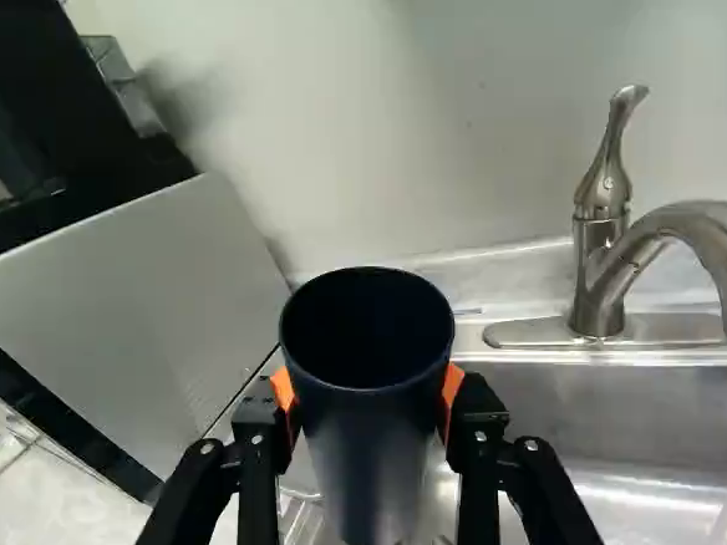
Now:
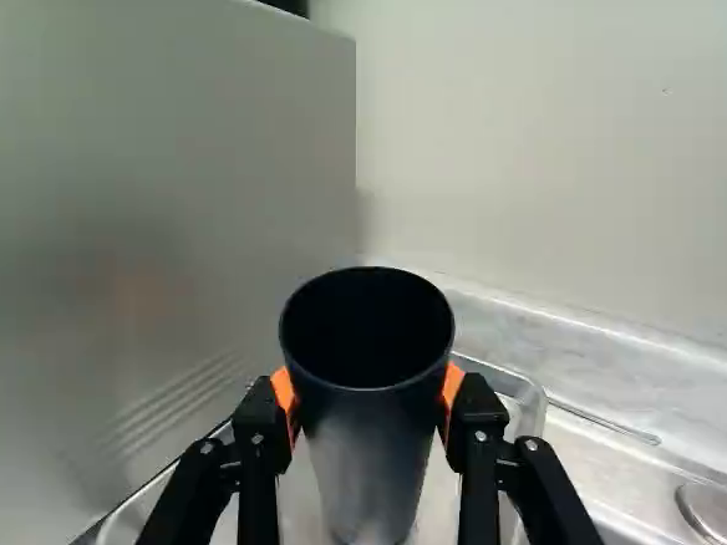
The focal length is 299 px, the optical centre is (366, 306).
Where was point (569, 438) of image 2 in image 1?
hidden
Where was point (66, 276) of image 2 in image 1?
[139, 335]
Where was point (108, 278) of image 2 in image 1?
[154, 330]
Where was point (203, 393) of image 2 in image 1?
[218, 376]
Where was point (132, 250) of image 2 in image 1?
[159, 316]
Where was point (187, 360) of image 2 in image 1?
[203, 360]
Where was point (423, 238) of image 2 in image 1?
[320, 247]
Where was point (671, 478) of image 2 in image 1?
[482, 326]
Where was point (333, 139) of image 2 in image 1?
[234, 221]
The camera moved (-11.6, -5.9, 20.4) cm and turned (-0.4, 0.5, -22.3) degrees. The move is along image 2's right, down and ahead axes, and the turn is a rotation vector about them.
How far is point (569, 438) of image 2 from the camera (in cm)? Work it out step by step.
Match in image 1: hidden, so can't triangulate
Depth ≈ 28.6 cm
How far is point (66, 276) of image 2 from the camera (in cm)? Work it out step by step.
Match in image 1: (139, 335)
Lens distortion: small
Corrected for the turn = (139, 335) rotated by (0.4, -0.5, 22.3) degrees = (141, 244)
Shift in x = 141 - 66 = 75 px
Pixels from centre = 141 - 366 = -225 px
Depth = (focal length × move right - pixels from centre × move ahead) / shift = (299 × (-11.6) - (-225) × 20.4) / 75 = (-3468.4 - (-4590)) / 75 = 1121.6 / 75 = 15.0 cm
